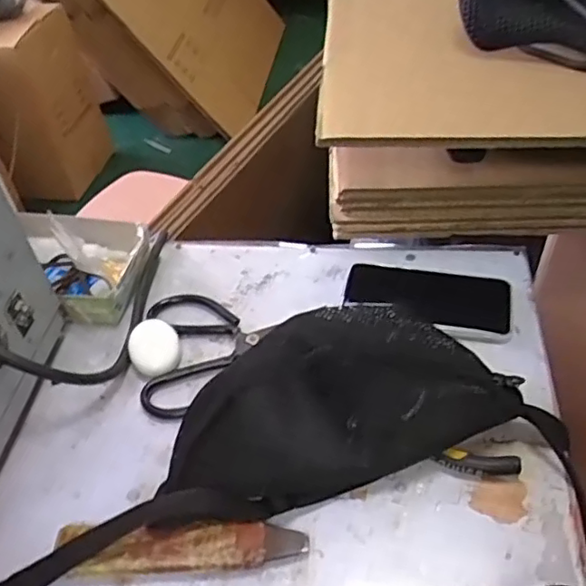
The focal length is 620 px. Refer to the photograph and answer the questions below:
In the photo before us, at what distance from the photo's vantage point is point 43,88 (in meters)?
1.90

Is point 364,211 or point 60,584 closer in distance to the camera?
point 60,584

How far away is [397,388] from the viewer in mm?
475

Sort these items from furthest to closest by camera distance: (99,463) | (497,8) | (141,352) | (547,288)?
(547,288)
(497,8)
(141,352)
(99,463)

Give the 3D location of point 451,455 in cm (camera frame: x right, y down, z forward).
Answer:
(12.4, 12.7, 48.7)

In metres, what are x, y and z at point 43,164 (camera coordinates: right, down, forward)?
(-0.835, -0.429, 2.082)

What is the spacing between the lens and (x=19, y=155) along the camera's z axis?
6.673 ft

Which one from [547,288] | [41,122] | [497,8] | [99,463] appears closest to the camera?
[99,463]

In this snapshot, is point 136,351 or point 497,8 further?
point 497,8

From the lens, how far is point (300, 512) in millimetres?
480

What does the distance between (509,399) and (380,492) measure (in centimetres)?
12.3

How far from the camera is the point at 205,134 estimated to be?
2.20 meters

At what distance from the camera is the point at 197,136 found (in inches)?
87.62

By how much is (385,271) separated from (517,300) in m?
0.13

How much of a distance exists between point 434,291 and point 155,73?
171.4 cm

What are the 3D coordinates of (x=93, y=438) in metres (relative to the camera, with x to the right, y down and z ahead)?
(-0.174, 0.127, 0.544)

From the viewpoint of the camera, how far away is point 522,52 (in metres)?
0.64

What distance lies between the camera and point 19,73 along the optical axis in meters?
1.82

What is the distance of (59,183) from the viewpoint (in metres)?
2.13

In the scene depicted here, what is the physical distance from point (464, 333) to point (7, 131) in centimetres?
183.3

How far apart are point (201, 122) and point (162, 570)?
1.92 m

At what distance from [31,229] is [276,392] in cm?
38.6

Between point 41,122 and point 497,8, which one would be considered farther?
point 41,122
